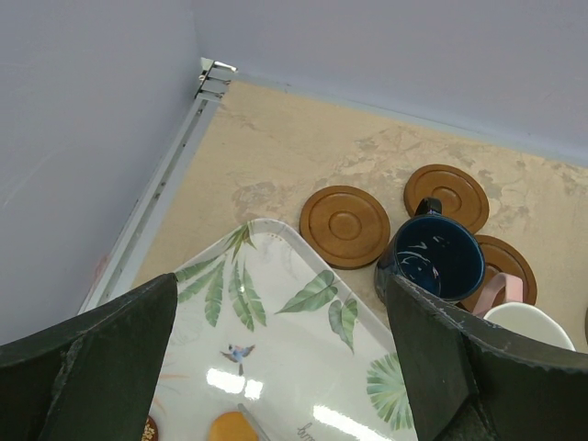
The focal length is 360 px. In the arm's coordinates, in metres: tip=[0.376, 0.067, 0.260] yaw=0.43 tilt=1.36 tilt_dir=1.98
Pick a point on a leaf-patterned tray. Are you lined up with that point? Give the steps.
Leaf-patterned tray: at (272, 335)
Spot straight below the gripper: (270, 365)
Gap right in the image ≈ 0.001 m
Gap up in the image ≈ 0.029 m
Image right, in the arm's axes = (cos(yaw), sin(yaw)) = (cos(0.43), sin(0.43)) = (0.909, 0.417)
Image up, in the arm's axes = (-sin(yaw), cos(yaw)) = (-0.417, 0.909)
Move = gap right · image right + gap up · image up = 0.001 · (0.909, 0.417) + 0.029 · (-0.417, 0.909) = (-0.011, 0.027) m
Target = tip + move = (0.376, 0.067) + (-0.011, 0.027) = (0.365, 0.094) m
Length of the move = √((-0.011)² + 0.027²) = 0.029 m
Lined up (within 0.02 m)? 0.029 ≥ 0.02, so no
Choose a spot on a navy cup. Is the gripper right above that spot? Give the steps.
Navy cup: at (432, 252)
Spot straight below the gripper: (270, 365)
Gap right in the image ≈ 0.171 m
Gap up in the image ≈ 0.111 m
Image right, in the arm's axes = (cos(yaw), sin(yaw)) = (cos(0.43), sin(0.43)) = (0.909, 0.417)
Image up, in the arm's axes = (-sin(yaw), cos(yaw)) = (-0.417, 0.909)
Move = gap right · image right + gap up · image up = 0.171 · (0.909, 0.417) + 0.111 · (-0.417, 0.909) = (0.109, 0.172) m
Target = tip + move = (0.376, 0.067) + (0.109, 0.172) = (0.485, 0.239) m
Length of the move = √(0.109² + 0.172²) = 0.204 m
Lined up (within 0.02 m)? 0.204 ≥ 0.02, so no
